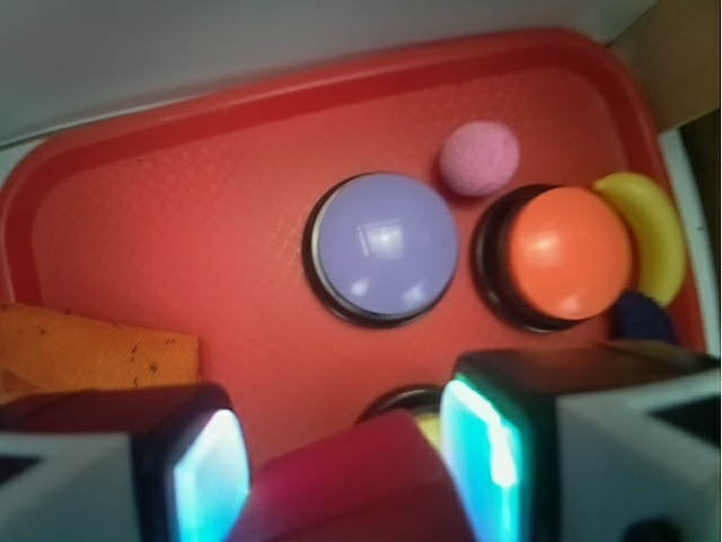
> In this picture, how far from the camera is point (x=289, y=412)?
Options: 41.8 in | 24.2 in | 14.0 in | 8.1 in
8.1 in
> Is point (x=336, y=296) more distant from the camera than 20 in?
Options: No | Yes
No
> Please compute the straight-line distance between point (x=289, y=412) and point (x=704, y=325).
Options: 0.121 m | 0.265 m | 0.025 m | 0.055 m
0.265 m
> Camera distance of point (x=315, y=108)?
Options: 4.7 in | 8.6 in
8.6 in
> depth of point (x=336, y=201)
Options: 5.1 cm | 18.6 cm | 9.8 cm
18.6 cm
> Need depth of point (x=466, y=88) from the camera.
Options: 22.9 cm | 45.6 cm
22.9 cm
